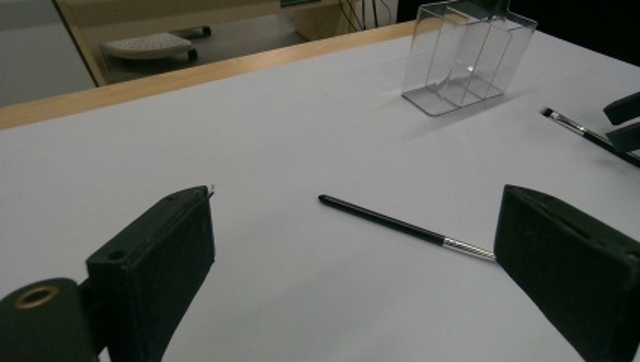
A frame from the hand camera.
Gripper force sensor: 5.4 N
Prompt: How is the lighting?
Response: The lighting is rather dim, with the white tabletop looking greyish.

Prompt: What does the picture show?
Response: Dark gripper fingers reach over a white tabletop holding slim black-handled brushes and a clear divided container.

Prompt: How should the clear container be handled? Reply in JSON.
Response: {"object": "clear container", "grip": "gentle, on opposite outer walls", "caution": "thin transparent walls may crack and be hard to detect"}

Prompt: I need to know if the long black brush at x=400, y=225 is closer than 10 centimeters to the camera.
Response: no

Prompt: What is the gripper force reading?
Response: The gripper force sensor reads 5.4 N.

